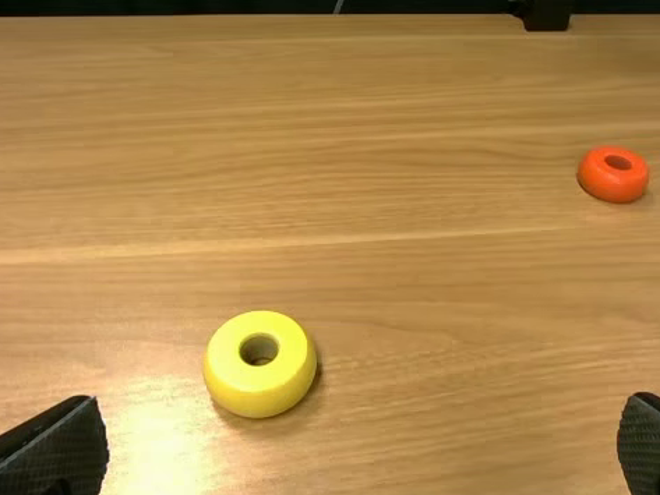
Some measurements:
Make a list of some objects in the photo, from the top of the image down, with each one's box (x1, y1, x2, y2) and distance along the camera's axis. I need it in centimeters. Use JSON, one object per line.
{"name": "orange ring", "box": [578, 146, 649, 204], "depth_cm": 34.2}
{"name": "yellow ring", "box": [202, 311, 317, 418], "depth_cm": 24.0}

